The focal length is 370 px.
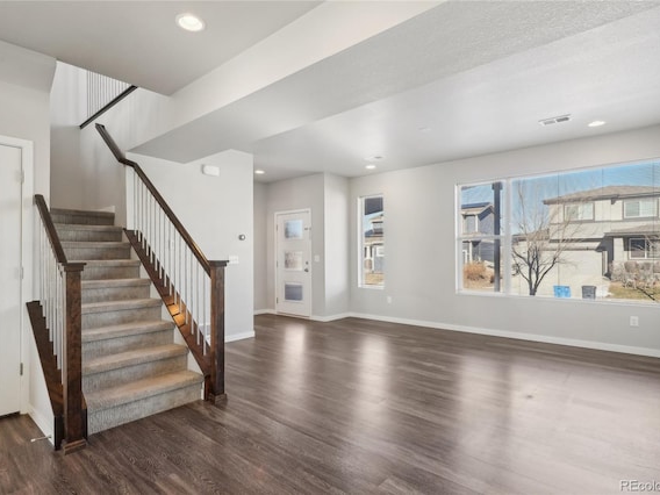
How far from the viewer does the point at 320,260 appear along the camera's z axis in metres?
6.97

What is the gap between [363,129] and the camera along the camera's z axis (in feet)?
14.7

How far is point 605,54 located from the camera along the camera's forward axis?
2815 millimetres

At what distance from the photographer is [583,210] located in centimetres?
507

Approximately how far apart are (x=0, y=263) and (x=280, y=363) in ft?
8.97

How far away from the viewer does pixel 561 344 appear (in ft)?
16.7

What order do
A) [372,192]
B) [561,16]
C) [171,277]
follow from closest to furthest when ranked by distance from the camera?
[561,16]
[171,277]
[372,192]

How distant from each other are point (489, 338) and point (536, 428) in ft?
9.45

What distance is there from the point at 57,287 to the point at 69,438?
1009mm

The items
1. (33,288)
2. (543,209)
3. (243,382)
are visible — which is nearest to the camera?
(33,288)

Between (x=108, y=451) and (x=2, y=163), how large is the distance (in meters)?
2.32

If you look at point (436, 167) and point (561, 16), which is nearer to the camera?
point (561, 16)

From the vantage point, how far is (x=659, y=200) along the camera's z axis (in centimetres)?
459

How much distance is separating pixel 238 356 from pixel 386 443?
254 cm

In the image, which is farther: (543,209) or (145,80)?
(543,209)

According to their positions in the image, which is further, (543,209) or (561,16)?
(543,209)

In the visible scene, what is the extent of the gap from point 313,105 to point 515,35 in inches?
58.5

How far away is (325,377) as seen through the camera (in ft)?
12.5

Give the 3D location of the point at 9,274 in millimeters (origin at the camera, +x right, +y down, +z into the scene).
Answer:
(-2502, 213, 2873)

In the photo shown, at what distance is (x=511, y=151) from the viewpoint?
5528mm

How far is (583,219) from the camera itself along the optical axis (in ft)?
16.6

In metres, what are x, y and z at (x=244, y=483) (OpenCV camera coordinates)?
(-0.47, 1.30, 2.05)

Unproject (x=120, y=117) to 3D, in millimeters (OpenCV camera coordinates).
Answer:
(-2573, -1588, 4534)
